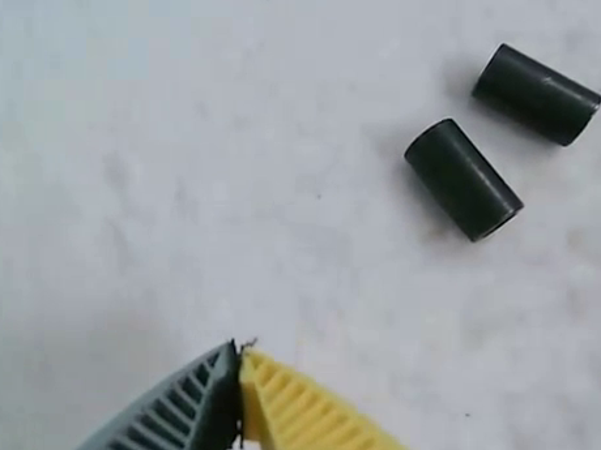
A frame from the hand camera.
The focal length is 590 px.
The range from the camera to the surface at x=443, y=325 is 174 millimetres.
The distance from the camera to the surface at x=511, y=3 is 212 millimetres.
The surface at x=578, y=201 appears at a camera distance of 187 millimetres.
The scene depth at the surface at x=341, y=273 is 181 millimetres.
